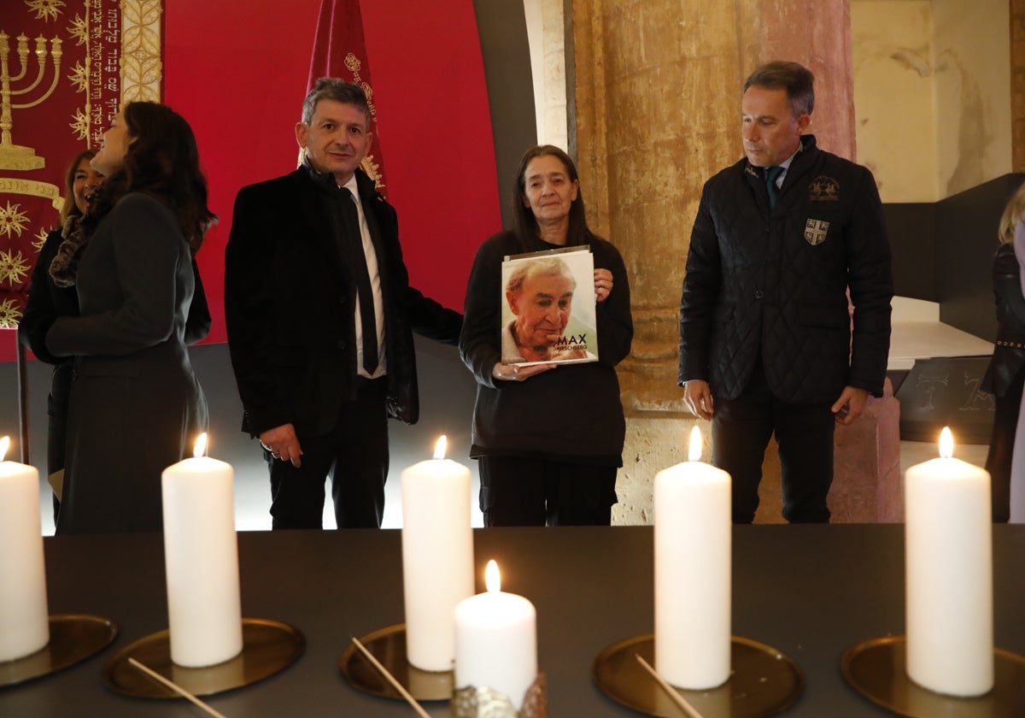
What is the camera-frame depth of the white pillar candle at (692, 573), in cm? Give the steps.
Edges: (694, 426), (692, 690)
Real span across the view ~ 23.0 cm
Span in the image = sqrt((694 - 692)**2 + (690 - 426)**2) = 264 px
Focal length ~ 890 px
Distance = focal length * real span / span in the image = 890 * 23.0 / 264 = 77.5 cm
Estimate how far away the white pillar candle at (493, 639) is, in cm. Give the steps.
Edges: (494, 559), (494, 717)
Real span across the view ~ 10.0 cm
Span in the image = 717 - 559 = 158 px
Distance = focal length * real span / span in the image = 890 * 10.0 / 158 = 56.3 cm
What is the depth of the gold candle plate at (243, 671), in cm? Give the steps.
Edges: (101, 675), (306, 644)
Real span across the view ~ 19.8 cm
Span in the image = sqrt((306 - 101)**2 + (675 - 644)**2) = 207 px
Distance = focal length * real span / span in the image = 890 * 19.8 / 207 = 85.1 cm
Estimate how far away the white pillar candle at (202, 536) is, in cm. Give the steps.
Edges: (199, 433), (211, 665)
Real span across the view ~ 22.3 cm
Span in the image = sqrt((211 - 199)**2 + (665 - 433)**2) = 232 px
Distance = focal length * real span / span in the image = 890 * 22.3 / 232 = 85.5 cm
